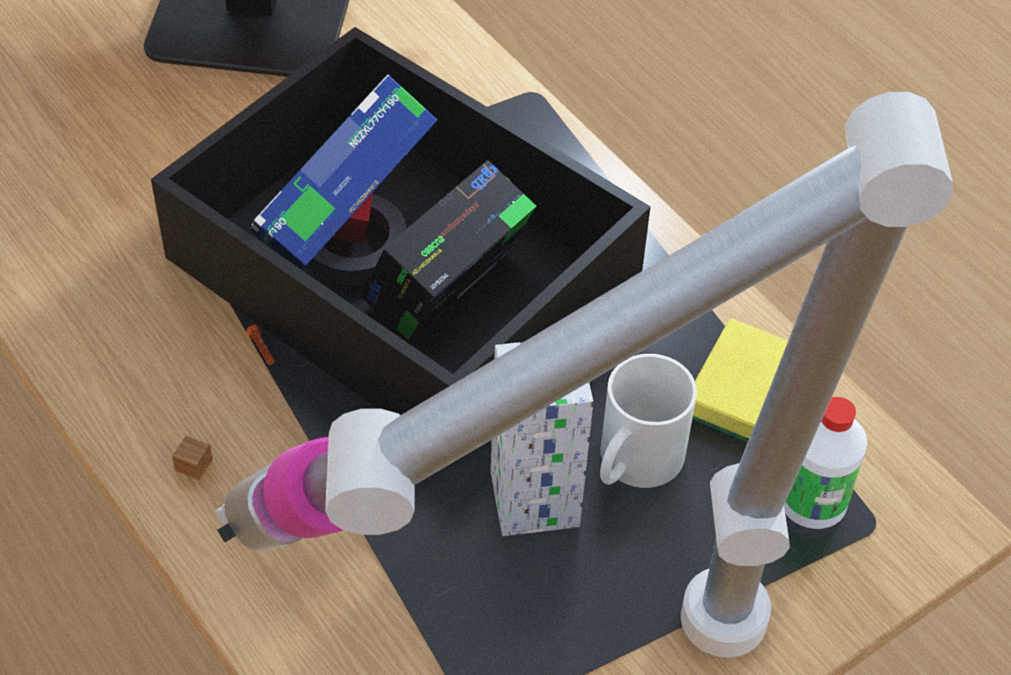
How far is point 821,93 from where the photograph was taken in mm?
3257

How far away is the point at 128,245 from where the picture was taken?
74.47 inches

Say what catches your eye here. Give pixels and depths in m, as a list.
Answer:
- cube [192,458]: 1.694 m
- bolt [256,336]: 1.806 m

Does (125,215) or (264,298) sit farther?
(125,215)

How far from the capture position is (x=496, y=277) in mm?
1871

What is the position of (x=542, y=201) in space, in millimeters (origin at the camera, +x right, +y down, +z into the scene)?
(39, -143, 1879)

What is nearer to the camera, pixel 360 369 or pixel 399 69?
pixel 360 369

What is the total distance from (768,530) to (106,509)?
146.4 centimetres

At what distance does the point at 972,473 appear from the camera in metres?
2.745

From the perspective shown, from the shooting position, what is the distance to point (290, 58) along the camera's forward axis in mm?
2061

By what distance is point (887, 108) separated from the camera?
1.147 m

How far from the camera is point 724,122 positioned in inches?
126.19

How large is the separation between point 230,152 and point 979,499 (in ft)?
4.582

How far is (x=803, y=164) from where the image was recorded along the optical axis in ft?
10.316

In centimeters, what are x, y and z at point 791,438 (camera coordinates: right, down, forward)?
(21.8, 7.7, 136.3)

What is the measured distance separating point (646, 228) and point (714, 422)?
209mm

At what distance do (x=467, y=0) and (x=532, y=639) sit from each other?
2000 millimetres

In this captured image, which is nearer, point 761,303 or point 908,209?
point 908,209
